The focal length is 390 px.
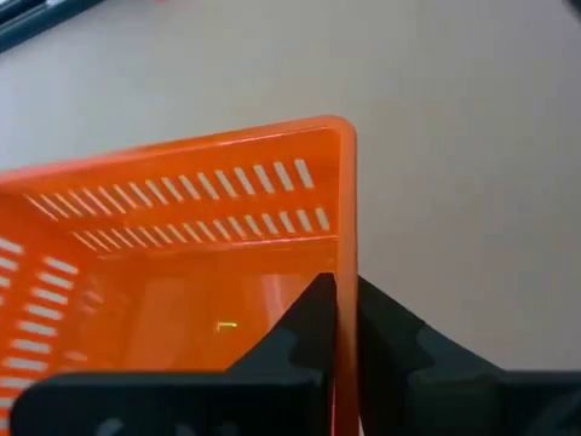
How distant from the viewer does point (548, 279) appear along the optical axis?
0.602 ft

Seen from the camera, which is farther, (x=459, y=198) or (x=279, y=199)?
(x=459, y=198)

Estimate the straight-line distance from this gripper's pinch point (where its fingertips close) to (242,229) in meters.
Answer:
0.08

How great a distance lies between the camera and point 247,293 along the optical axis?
0.17 m

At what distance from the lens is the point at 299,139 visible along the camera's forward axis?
12.8 centimetres

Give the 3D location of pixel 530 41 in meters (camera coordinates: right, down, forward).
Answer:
(0.150, -0.110, 0.239)

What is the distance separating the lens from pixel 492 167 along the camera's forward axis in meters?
0.21

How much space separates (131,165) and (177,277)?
0.208 ft

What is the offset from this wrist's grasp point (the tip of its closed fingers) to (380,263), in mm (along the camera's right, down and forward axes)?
(36, 5, 108)

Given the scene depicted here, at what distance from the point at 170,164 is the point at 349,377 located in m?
0.10

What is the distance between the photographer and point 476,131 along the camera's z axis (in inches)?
8.96

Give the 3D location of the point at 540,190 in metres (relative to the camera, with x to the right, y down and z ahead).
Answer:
(0.132, -0.014, 0.201)

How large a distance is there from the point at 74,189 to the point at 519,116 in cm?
23.5

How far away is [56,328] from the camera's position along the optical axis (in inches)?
7.46

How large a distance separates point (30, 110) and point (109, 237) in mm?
305

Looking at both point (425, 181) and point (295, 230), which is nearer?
point (295, 230)

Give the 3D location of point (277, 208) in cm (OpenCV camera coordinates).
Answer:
(-0.5, -0.4, 16.1)

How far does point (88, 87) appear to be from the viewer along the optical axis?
389 mm

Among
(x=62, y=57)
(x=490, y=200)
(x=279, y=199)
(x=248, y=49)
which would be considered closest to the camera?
(x=279, y=199)

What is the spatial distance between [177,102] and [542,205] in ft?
0.92

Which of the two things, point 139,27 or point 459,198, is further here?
point 139,27

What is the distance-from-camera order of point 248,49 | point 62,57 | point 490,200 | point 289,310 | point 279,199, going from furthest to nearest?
point 62,57
point 248,49
point 490,200
point 279,199
point 289,310

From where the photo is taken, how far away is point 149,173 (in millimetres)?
152

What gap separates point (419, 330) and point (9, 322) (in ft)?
0.60

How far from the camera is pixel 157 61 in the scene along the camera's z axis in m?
0.37

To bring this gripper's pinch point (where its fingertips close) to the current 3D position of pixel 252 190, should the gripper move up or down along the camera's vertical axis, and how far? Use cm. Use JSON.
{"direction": "up", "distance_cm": 3.1}

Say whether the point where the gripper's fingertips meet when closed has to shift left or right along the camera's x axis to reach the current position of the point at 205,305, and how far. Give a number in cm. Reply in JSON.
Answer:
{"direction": "left", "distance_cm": 5.2}
